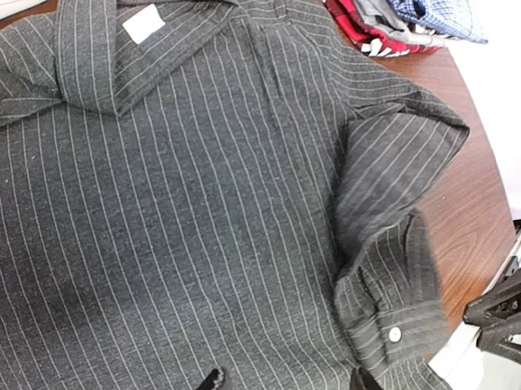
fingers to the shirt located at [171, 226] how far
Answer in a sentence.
The distance separating the shirt located at [171, 226] from the fingertips is 137 millimeters.
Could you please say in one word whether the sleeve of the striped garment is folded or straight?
Folded
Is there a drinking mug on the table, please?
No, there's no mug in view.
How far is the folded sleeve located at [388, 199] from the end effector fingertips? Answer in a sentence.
The separation between the fingertips and the folded sleeve located at [388, 199] measures 177 millimeters.
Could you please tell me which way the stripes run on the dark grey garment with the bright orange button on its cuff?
The button on the cuff is actually white, not orange, and the stripes run mostly lengthwise down the garment.
